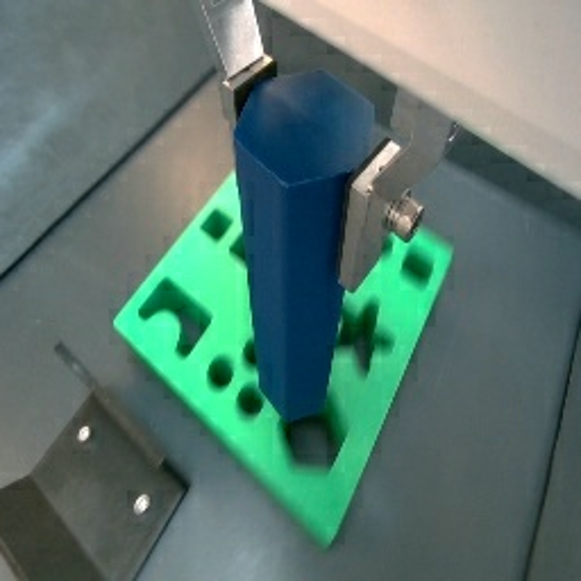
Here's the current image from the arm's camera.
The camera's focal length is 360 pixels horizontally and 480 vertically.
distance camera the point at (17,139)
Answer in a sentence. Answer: The point at (17,139) lies at roughly 0.403 m from the camera.
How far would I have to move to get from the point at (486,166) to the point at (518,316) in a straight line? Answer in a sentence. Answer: Between the point at (486,166) and the point at (518,316), the distance is 0.148 m.
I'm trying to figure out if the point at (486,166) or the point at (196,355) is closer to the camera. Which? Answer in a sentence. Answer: The nearer to the camera, of the point at (486,166) and the point at (196,355), is the point at (196,355).
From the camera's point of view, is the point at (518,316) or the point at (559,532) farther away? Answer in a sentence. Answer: Of the point at (559,532) and the point at (518,316), the one farther from the camera is the point at (518,316).
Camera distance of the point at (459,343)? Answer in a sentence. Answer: Along the camera's viewing axis, the point at (459,343) is 0.356 m out.
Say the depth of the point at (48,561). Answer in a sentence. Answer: By my estimate, the point at (48,561) is 0.261 m from the camera.
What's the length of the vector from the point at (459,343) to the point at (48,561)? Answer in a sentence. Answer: The estimated distance from the point at (48,561) to the point at (459,343) is 0.381 m.
